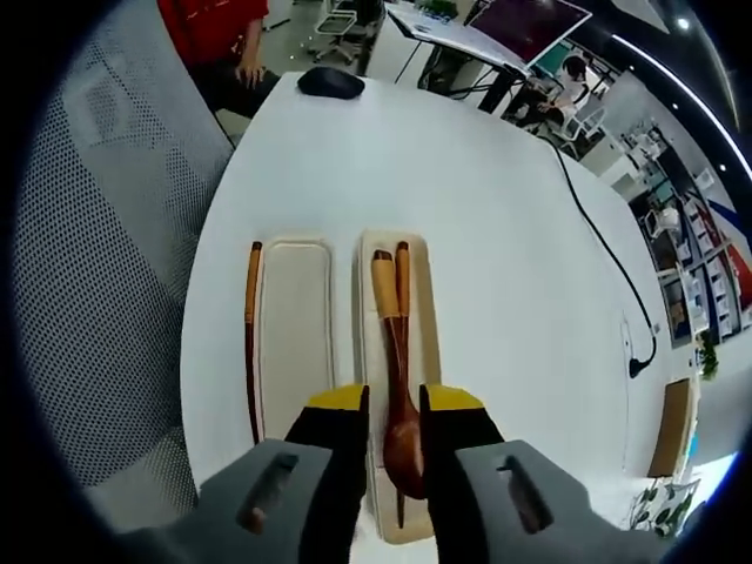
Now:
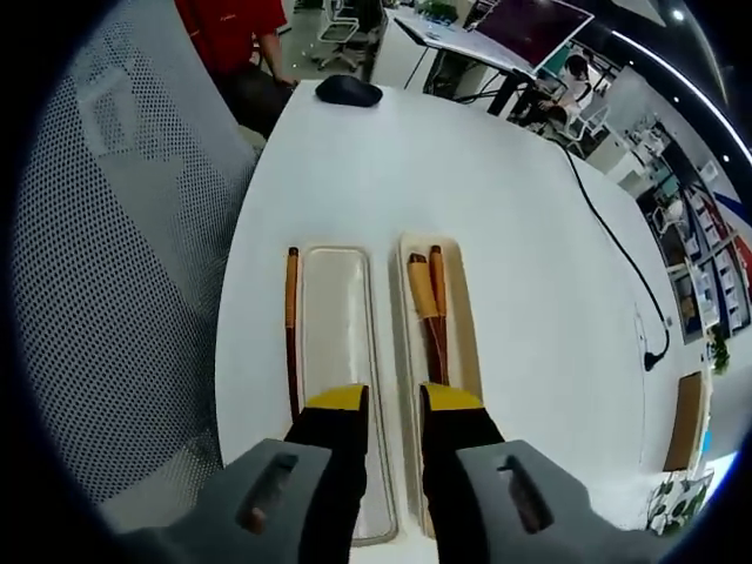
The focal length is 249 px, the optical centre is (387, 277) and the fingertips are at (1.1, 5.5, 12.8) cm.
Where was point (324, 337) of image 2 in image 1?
[283, 334]
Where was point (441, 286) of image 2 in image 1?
[405, 284]
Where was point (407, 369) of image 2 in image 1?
[363, 370]
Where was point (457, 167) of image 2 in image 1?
[438, 162]
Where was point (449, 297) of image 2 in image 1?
[413, 297]
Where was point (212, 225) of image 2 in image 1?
[184, 217]
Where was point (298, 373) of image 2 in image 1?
[255, 369]
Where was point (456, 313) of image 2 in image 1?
[419, 313]
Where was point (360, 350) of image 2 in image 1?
[318, 349]
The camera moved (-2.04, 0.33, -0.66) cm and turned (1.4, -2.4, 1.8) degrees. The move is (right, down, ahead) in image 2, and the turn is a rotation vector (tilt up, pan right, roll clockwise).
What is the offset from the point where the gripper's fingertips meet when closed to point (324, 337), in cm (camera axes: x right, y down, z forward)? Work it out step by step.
In image 1: (283, 334)
Lens distortion: too large to triangulate
Depth ≈ 16.7 cm
Right of the camera ≈ -4.4 cm
Down from the camera ≈ 4.3 cm
From the fingertips = (right, down, depth) - fingertips = (-4.4, 4.3, 16.7) - (1.1, 5.5, 12.8) = (-5.5, -1.2, 3.9) cm
Between the fingers? no
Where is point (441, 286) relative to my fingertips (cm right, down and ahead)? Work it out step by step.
In image 1: (405, 284)
Lens distortion: small
Corrected for the turn = (405, 284) rotated by (-1.4, 2.4, -1.8) degrees = (416, 289)
Disparity in x = 416 - 441 = -25 px
Pixels from centre = 416 - 387 = 29 px
Depth = (focal length · move right - pixels from centre · move ahead) / disparity = (249 · (-2.04) - 29 · (-0.66)) / (-25) = (-507.96 - (-19.14)) / (-25) = -488.82 / (-25) = 19.6 cm
Right of the camera = (x - centre x) · depth / focal length = (441 - 387) · 19.6 / 249 = 4.3 cm
Down from the camera = (y - centre y) · depth / focal length = (286 - 277) · 19.6 / 249 = 0.7 cm
From the fingertips = (right, down, depth) - fingertips = (4.3, 0.7, 19.6) - (1.1, 5.5, 12.8) = (3.2, -4.8, 6.8) cm
Between the fingers? no
